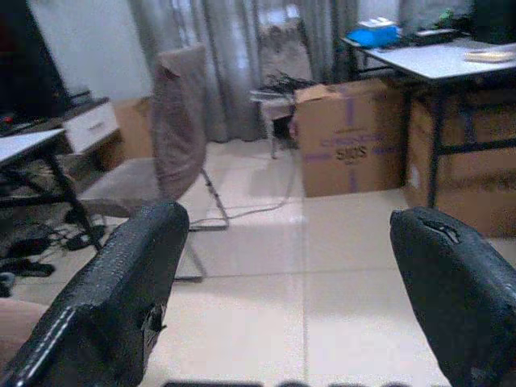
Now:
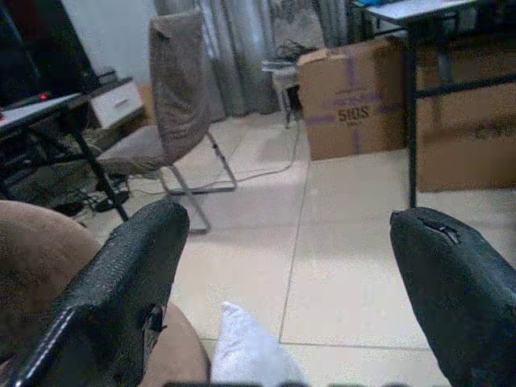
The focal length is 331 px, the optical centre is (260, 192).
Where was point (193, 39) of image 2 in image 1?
[198, 75]
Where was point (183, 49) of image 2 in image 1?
[188, 86]
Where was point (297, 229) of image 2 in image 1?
[302, 278]
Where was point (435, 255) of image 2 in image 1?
on the gripper
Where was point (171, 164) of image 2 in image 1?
hidden
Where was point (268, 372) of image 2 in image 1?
out of view
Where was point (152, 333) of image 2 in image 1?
on the gripper
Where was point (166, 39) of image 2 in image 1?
[174, 78]
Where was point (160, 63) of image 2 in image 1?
[164, 101]
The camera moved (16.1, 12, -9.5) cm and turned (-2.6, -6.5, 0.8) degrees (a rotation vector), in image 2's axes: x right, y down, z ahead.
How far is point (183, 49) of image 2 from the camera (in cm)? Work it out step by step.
Same point in image 1: (188, 86)
Lens distortion: small
With the camera's turn undone = (188, 86) rotated by (2.6, 6.5, -0.8) degrees = (224, 72)
Parallax in x = 224 − 183 = 41 px
Pixels from centre = 224 − 260 = -36 px
Depth = (focal length × move right − pixels from centre × move ahead) / parallax = (331 × 16.1 − (-36) × (-9.5)) / 41 = (5329.1 − 342) / 41 = 4987.1 / 41 = 121.6 cm
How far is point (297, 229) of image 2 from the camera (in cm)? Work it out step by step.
Same point in image 1: (302, 278)
Lens distortion: small
With the camera's turn undone = (302, 278) rotated by (2.6, 6.5, -0.8) degrees = (341, 263)
Parallax in x = 341 − 297 = 44 px
Pixels from centre = 341 − 260 = 81 px
Depth = (focal length × move right − pixels from centre × move ahead) / parallax = (331 × 16.1 − 81 × (-9.5)) / 44 = (5329.1 − (-769.5)) / 44 = 6098.6 / 44 = 138.6 cm
